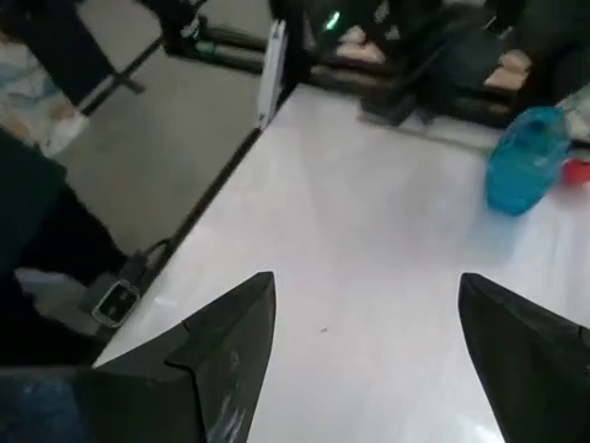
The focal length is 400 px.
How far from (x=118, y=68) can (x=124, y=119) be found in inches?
17.90

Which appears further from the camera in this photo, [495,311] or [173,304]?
[173,304]

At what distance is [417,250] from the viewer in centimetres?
45.9

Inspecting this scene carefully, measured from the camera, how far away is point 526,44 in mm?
413

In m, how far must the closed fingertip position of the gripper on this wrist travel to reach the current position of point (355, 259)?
0.364

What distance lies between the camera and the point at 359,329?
1.381ft

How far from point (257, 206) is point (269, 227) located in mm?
39

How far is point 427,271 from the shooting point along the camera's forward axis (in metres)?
0.443

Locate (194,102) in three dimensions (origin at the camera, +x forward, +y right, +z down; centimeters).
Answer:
(204.6, -49.7, -59.5)

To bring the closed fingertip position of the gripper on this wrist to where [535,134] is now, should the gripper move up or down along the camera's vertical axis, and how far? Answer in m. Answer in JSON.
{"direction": "up", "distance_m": 0.106}

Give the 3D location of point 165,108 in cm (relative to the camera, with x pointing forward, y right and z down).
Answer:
(205.9, -64.5, -56.5)

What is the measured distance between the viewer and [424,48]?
38.2 cm

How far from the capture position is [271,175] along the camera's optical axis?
1.838 feet

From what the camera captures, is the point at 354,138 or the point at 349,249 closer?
the point at 349,249

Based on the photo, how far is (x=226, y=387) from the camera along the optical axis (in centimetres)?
7.2

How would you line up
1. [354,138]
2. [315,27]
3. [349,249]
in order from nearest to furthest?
[315,27] → [349,249] → [354,138]

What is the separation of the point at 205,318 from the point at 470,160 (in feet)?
1.699

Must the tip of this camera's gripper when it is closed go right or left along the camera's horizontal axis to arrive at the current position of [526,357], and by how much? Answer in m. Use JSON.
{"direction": "right", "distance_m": 0.023}

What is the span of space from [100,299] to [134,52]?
2339 millimetres

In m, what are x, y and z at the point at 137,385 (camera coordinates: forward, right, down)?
(0.047, -0.018, 0.019)

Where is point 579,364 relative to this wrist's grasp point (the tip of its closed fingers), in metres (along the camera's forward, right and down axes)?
(-0.050, 0.023, 0.003)

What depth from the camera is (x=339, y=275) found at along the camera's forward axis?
18.09 inches

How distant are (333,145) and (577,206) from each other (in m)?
0.324

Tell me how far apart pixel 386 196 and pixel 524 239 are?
172 millimetres

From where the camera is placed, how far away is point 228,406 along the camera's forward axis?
0.242 ft

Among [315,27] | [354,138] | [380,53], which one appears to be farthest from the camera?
[354,138]
